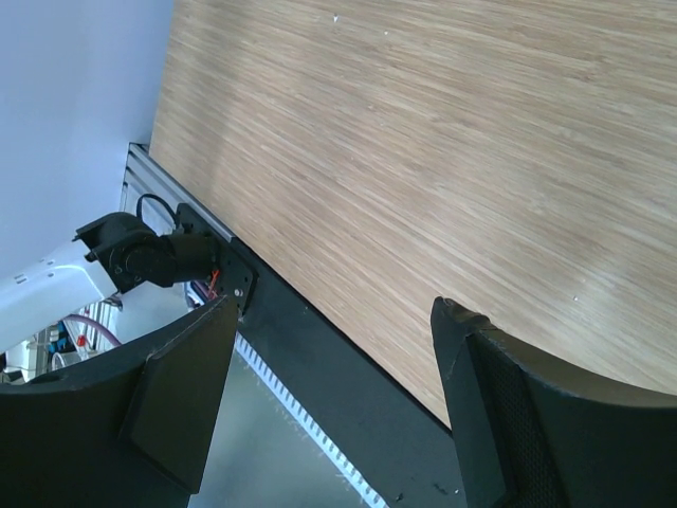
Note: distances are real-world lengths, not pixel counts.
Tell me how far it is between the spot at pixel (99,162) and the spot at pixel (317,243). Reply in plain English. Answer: 498 mm
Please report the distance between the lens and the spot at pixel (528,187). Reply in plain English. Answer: Roughly 284 mm from the viewpoint.
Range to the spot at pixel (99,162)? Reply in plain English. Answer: It's about 703 mm away.
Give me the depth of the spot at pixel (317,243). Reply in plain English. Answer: Depth: 428 mm.
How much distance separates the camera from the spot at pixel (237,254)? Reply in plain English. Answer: The spot at pixel (237,254) sits about 513 mm away.
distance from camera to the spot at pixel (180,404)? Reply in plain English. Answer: 96 mm from the camera.
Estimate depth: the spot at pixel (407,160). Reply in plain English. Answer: Roughly 347 mm from the viewpoint.
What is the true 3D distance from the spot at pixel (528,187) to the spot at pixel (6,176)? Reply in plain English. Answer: I'd say 727 mm.
